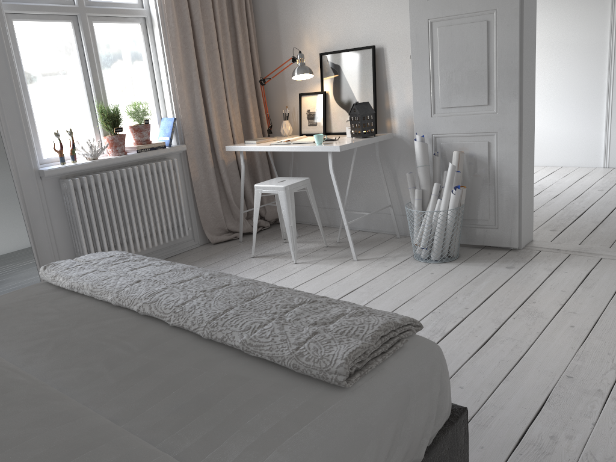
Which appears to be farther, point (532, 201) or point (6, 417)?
point (532, 201)

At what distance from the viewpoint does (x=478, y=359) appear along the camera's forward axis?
87.5 inches

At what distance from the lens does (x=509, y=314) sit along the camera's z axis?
2.60 m

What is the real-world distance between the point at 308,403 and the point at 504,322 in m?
1.71

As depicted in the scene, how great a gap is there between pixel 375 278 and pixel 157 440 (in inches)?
91.5

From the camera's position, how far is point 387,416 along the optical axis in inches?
43.7

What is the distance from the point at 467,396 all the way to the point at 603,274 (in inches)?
58.3

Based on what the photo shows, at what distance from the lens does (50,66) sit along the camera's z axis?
3.43m

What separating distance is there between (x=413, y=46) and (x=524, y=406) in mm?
2385

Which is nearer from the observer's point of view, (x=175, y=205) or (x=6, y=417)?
(x=6, y=417)

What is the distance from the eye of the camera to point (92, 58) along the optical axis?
11.8ft

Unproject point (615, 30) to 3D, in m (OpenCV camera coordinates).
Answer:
(3.11, -2.01, 5.39)

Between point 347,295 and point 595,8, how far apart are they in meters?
4.50

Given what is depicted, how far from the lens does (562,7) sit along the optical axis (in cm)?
565

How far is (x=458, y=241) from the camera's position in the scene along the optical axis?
339 cm

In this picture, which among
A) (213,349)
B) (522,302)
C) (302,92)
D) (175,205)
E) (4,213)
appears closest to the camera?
(213,349)

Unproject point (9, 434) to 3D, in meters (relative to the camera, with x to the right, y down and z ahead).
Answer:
(-0.55, 0.38, 0.98)

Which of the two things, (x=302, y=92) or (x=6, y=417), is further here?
(x=302, y=92)

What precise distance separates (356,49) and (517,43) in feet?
3.76

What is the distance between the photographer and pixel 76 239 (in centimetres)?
350

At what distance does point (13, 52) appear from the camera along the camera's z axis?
321 cm

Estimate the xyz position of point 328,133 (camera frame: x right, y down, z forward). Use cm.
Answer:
(16, -74, 414)

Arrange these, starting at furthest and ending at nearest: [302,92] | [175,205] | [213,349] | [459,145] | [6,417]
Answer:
[302,92] > [175,205] > [459,145] > [213,349] > [6,417]
